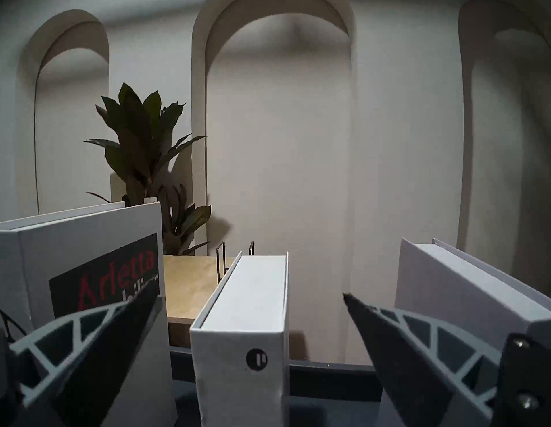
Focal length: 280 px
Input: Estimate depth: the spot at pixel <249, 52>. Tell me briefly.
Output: Approximately 1.48m.
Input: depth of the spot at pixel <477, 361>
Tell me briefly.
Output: 0.06m from the camera.
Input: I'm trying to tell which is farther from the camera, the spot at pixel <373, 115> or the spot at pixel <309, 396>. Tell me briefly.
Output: The spot at pixel <373, 115> is farther.
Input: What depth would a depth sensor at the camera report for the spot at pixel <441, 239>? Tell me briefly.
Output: Looks like 1.29m.
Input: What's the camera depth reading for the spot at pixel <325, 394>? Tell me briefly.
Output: It's 0.36m away.
